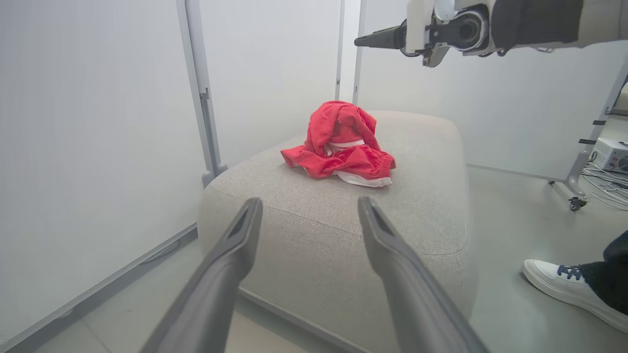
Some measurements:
> Distance from the surface at (106, 159) to the surface at (472, 140)?
55.2 inches.
> Estimate the camera's range to the surface at (472, 140).
45.8 inches.
> Which is at less depth: the surface at (164, 253) or the surface at (339, 107)?
The surface at (339, 107).
> Tell me the distance from the camera to the surface at (106, 159).
20.5 inches.
> quick q: the surface at (171, 24) farther from cam than the surface at (389, 241)? Return a boolean.
True
> The surface at (250, 228) is how far from the camera?
3.3 inches.
